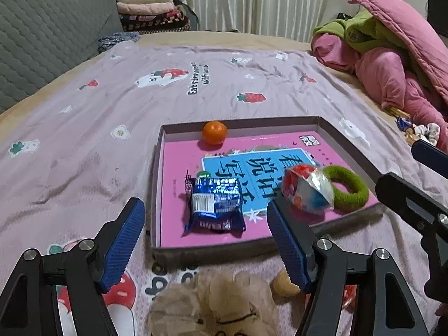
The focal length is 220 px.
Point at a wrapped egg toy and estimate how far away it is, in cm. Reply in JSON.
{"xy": [307, 191], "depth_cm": 20.3}
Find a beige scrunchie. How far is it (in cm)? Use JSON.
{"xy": [211, 310], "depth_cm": 11.7}
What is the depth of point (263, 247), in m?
0.18
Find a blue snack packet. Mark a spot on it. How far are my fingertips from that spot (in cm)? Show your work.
Where the fingertips would meet: pixel (207, 200), depth ≈ 13.1 cm
Blue snack packet: pixel (215, 209), depth ≈ 20.9 cm
Forward = object depth - fingertip depth = 20.9 - 13.1 = 7.8 cm
Right of the fingertips ≈ 0.7 cm
Down from the fingertips ≈ 3.0 cm
Total distance = sqrt(forward^2 + right^2 + down^2) = sqrt(7.8^2 + 0.7^2 + 3.0^2) = 8.4 cm
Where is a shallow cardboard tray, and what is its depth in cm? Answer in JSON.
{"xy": [156, 185], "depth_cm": 24.6}
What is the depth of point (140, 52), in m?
0.84
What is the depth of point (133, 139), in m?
0.35
